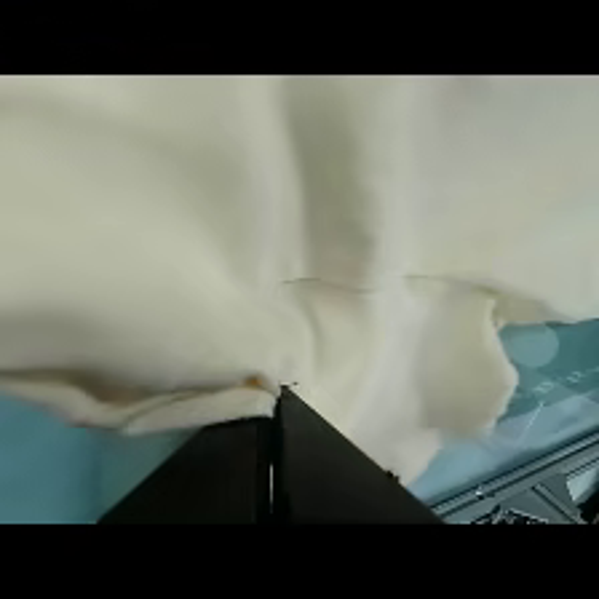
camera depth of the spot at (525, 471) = 40.5cm
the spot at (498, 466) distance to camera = 38.3cm
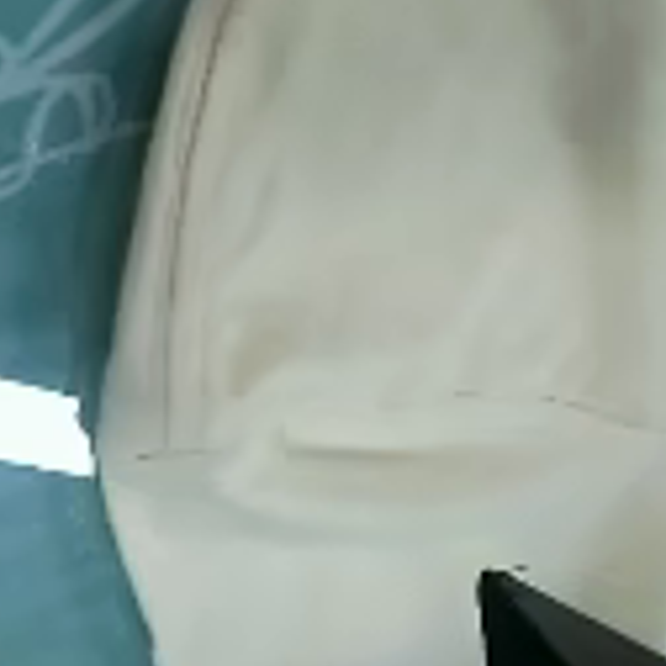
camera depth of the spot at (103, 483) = 21.0cm
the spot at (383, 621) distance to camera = 28.3cm
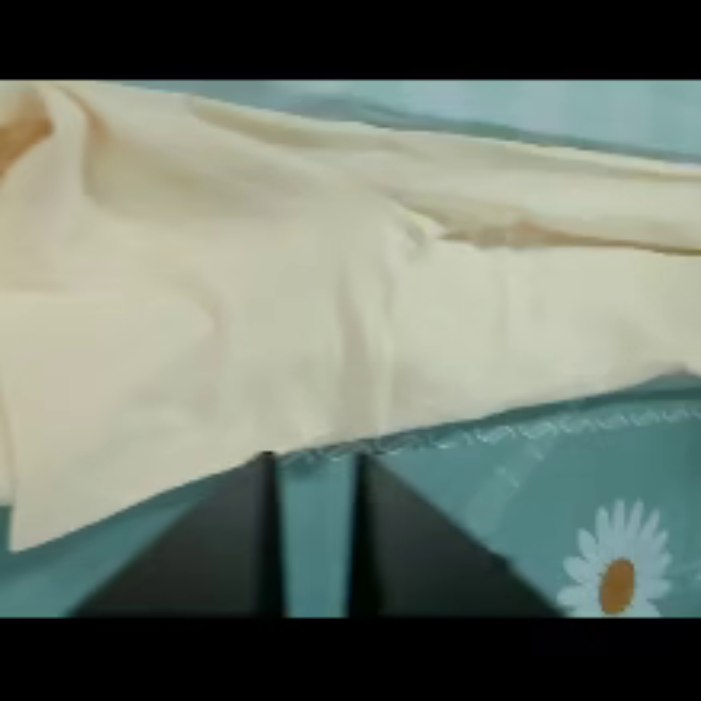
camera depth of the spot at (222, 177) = 32.6cm
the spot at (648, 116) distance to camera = 48.5cm
